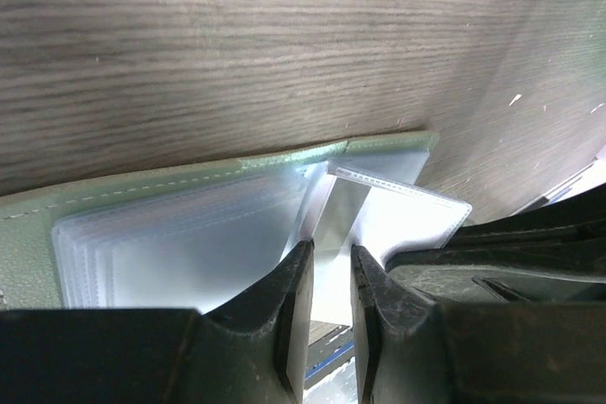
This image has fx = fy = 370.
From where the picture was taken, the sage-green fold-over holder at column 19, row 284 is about 84 millimeters away.
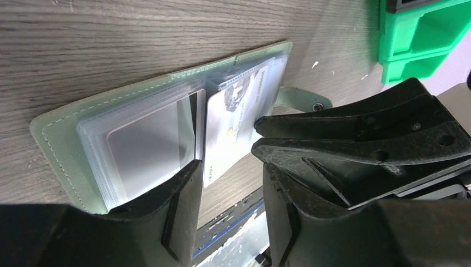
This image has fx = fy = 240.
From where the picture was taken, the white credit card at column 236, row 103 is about 153 millimeters away.
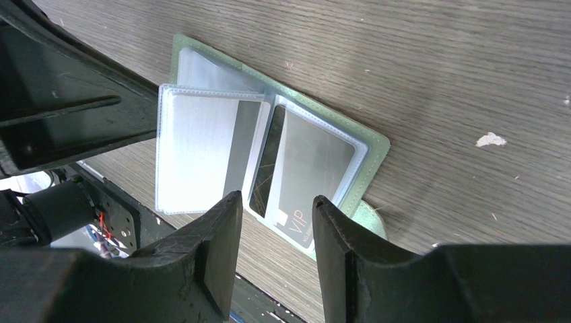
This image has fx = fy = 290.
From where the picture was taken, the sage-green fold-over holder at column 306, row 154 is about 175 millimeters away.
